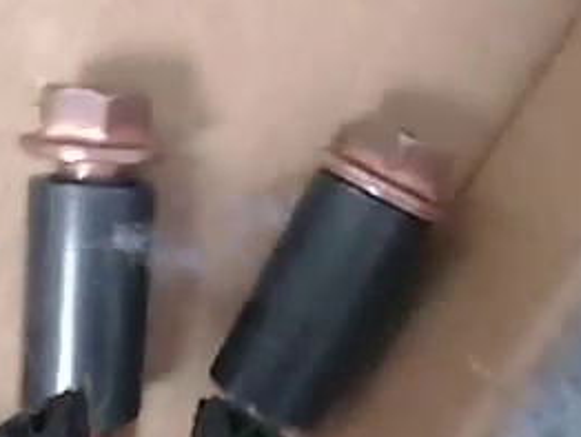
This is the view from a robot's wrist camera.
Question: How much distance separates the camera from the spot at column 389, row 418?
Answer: about 15.0 centimetres

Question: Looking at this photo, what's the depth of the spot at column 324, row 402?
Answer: about 16.3 centimetres

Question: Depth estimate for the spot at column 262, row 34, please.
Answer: about 16.7 centimetres

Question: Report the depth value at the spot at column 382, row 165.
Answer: about 16.0 centimetres

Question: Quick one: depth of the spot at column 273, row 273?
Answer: about 16.3 centimetres

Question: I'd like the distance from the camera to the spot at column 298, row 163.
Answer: about 17.1 centimetres

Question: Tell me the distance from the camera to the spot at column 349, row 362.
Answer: about 16.2 centimetres

